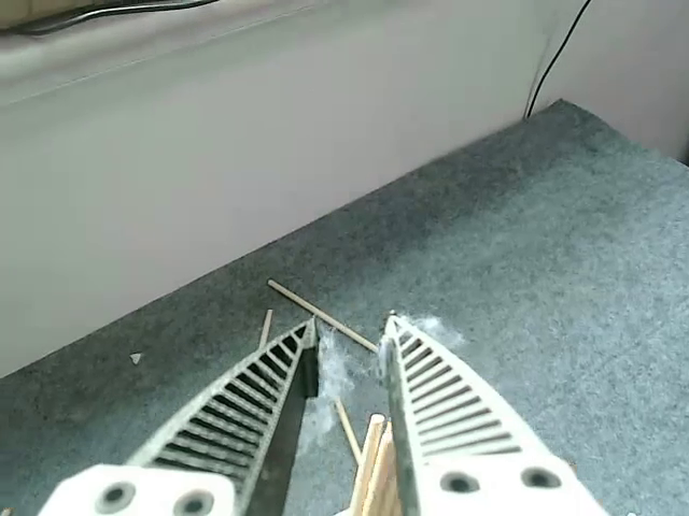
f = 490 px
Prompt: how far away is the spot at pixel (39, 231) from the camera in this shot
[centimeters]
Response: 41.9

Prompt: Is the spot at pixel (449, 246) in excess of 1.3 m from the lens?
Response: no

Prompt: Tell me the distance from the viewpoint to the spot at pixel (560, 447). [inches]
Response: 15.6

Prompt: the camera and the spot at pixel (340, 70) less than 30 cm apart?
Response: no

